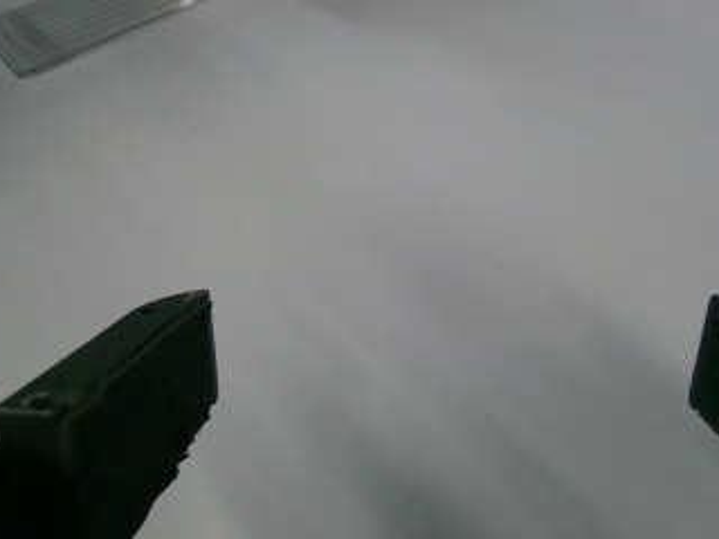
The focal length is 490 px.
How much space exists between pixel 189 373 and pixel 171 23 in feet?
0.98

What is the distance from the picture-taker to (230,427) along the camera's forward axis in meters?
0.15

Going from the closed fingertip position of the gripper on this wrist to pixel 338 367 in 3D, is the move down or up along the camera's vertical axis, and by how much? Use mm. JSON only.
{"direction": "down", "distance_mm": 24}

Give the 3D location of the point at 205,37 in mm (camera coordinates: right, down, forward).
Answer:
(-90, -137, 296)

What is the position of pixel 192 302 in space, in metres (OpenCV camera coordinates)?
(-0.029, 0.006, 0.087)

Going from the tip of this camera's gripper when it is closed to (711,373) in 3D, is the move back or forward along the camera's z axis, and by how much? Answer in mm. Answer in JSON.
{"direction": "back", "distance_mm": 31}

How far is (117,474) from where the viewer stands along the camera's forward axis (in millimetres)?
66

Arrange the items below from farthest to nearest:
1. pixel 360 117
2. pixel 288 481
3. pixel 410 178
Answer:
pixel 360 117 → pixel 410 178 → pixel 288 481

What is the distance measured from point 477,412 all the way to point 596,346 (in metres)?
0.04

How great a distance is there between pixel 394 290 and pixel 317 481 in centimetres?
6.4

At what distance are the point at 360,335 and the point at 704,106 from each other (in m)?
0.18

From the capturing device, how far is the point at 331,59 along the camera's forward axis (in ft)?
0.86

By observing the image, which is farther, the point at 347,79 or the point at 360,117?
the point at 347,79

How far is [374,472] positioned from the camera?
5.19 inches

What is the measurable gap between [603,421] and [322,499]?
0.08m

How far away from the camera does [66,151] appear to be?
24.5 centimetres

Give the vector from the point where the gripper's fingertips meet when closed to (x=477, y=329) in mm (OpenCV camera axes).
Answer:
(18, 12, 42)

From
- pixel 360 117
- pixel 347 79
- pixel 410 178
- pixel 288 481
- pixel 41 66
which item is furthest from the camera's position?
pixel 41 66

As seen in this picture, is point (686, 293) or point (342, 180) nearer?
point (686, 293)

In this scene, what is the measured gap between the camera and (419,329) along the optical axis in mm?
156

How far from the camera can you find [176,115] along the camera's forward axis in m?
0.25

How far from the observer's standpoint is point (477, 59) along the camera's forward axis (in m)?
0.24

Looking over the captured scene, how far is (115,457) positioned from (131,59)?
28.5 centimetres

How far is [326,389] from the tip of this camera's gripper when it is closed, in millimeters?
56

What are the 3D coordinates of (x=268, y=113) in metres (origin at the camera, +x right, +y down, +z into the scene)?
(-0.043, -0.075, 0.240)

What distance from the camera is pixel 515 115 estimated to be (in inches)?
8.38

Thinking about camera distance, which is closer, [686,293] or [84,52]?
[686,293]
